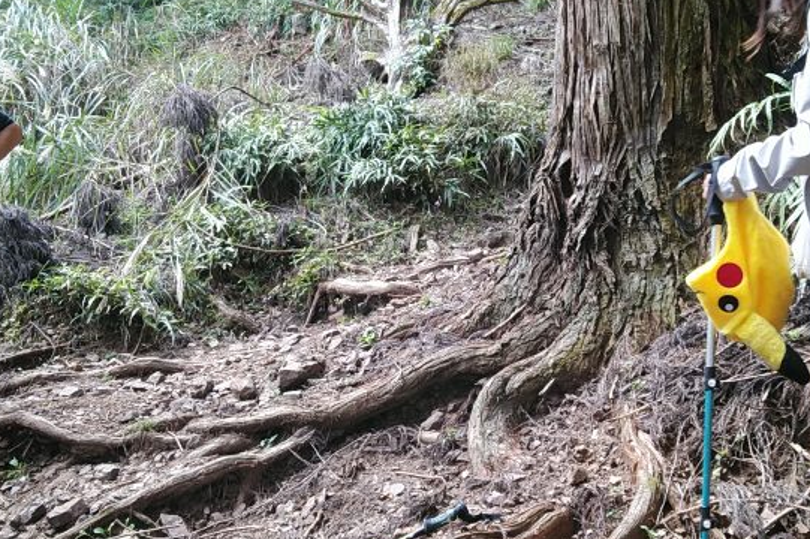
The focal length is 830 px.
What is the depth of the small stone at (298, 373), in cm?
427.7
